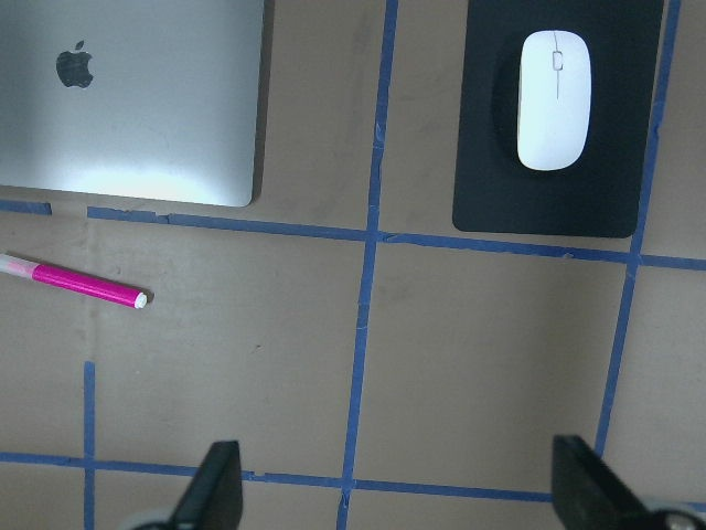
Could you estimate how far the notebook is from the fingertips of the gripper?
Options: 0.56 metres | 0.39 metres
0.39 metres
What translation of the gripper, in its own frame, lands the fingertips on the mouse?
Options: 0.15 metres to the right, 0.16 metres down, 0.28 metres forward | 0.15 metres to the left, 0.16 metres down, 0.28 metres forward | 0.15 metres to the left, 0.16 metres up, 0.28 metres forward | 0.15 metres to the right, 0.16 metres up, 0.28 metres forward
0.15 metres to the right, 0.16 metres up, 0.28 metres forward
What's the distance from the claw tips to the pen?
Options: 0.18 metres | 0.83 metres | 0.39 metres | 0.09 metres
0.39 metres
